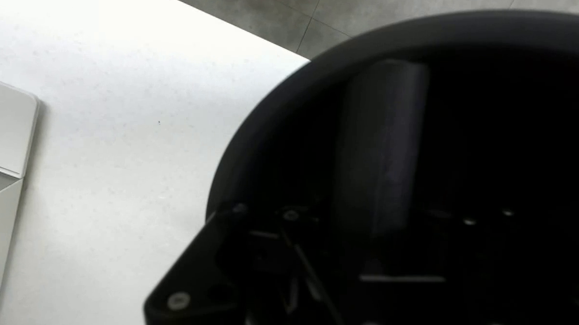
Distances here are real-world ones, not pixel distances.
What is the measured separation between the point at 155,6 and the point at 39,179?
0.821 feet

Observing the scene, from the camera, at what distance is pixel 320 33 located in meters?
1.208

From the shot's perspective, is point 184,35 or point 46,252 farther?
point 46,252

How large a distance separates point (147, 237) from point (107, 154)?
0.117 m

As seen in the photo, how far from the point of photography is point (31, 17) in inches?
14.29

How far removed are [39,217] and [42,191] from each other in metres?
0.037

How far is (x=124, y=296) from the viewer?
0.486 meters

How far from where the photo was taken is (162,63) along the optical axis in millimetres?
384

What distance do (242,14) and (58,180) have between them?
918 mm

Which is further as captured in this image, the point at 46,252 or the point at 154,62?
the point at 46,252

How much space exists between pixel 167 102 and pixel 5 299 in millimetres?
362

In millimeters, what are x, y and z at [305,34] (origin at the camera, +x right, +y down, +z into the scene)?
(56, -436, 1207)

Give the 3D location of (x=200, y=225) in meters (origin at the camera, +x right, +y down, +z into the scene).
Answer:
(-0.114, 0.081, 0.454)

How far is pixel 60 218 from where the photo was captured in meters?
0.442

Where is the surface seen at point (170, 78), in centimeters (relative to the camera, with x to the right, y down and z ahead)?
(-13.1, -9.3, 39.0)

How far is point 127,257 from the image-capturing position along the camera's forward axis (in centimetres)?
46.6

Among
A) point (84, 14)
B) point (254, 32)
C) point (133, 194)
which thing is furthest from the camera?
point (254, 32)

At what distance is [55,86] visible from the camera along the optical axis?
38.7 cm

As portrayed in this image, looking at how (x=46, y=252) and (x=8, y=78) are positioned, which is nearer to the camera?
(x=8, y=78)

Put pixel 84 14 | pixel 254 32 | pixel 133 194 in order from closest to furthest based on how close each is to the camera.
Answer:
1. pixel 84 14
2. pixel 133 194
3. pixel 254 32

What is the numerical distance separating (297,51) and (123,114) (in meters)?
0.913

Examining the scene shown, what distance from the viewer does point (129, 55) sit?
0.380 meters

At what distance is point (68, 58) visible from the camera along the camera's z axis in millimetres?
378
